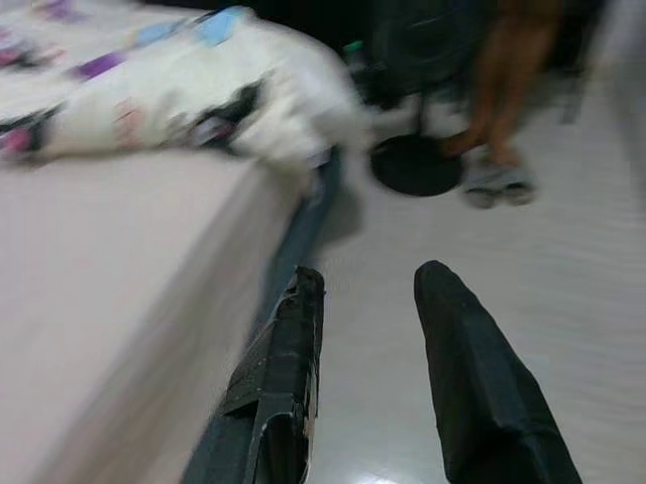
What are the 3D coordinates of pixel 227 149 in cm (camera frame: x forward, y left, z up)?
(72.9, 17.4, 16.7)

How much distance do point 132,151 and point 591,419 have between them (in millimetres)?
1036

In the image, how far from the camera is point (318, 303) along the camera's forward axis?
0.092m

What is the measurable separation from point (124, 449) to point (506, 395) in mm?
545

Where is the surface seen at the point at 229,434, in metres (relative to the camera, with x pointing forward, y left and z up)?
(0.062, 0.015, -0.029)

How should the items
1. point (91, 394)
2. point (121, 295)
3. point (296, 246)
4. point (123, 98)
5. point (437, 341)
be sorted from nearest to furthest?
point (437, 341) → point (91, 394) → point (121, 295) → point (123, 98) → point (296, 246)

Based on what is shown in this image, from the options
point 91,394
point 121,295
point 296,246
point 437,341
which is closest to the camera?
point 437,341

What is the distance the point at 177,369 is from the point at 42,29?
3.149ft

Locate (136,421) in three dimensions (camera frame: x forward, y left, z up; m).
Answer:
(0.499, 0.230, -0.216)

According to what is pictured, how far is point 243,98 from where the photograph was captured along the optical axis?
0.690 meters

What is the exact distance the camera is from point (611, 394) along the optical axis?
0.852m

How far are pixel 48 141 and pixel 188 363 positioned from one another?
46.8 cm

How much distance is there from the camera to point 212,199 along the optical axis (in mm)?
661

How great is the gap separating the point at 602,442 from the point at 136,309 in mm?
888

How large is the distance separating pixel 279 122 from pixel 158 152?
23.3 cm

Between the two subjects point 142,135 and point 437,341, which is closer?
point 437,341

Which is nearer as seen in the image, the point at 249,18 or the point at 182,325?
the point at 182,325

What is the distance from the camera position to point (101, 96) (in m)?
0.713

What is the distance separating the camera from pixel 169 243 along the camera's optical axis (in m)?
0.602

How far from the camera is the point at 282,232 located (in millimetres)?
821

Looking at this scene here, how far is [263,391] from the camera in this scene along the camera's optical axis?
0.064 meters

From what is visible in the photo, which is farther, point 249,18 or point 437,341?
point 249,18

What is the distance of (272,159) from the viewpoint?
723mm
